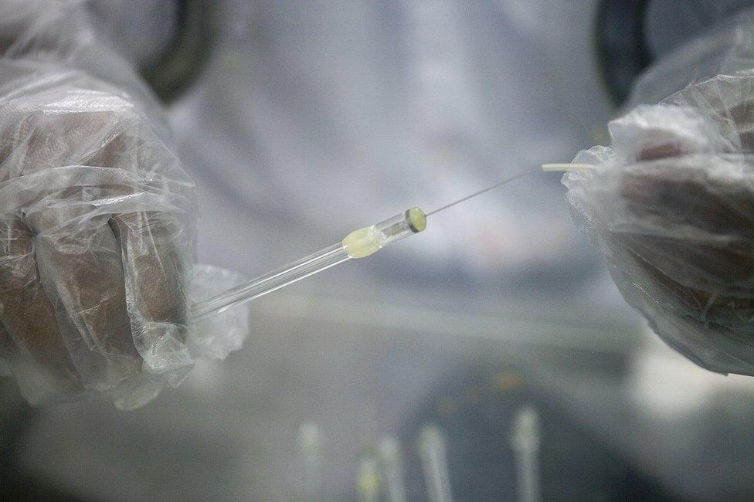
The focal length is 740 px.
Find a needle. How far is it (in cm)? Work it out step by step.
Pixel: (484, 191)
Endpoints: (426, 215), (539, 167)
Size in the image = √((539 − 426)² + (215 − 167)²) = 123 px
Real size ≈ 4.2 cm
Distance = focal length × real size ÷ size in the image = 740 × 4.2 ÷ 123 = 25.3 cm
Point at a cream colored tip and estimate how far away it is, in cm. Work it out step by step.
Pixel: (565, 167)
Endpoints: (541, 167), (593, 166)
Size in the image = √((593 − 541)² + (167 − 166)²) = 52 px
Real size ≈ 1.7 cm
Distance = focal length × real size ÷ size in the image = 740 × 1.7 ÷ 52 = 24.2 cm
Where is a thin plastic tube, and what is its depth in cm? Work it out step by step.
Pixel: (272, 281)
Endpoints: (191, 315), (344, 250)
Size in the image = √((344 − 191)² + (315 − 250)²) = 166 px
Real size ≈ 6.0 cm
Distance = focal length × real size ÷ size in the image = 740 × 6.0 ÷ 166 = 26.7 cm
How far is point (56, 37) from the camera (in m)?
0.351
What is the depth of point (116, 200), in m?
0.244
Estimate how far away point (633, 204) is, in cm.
23.4
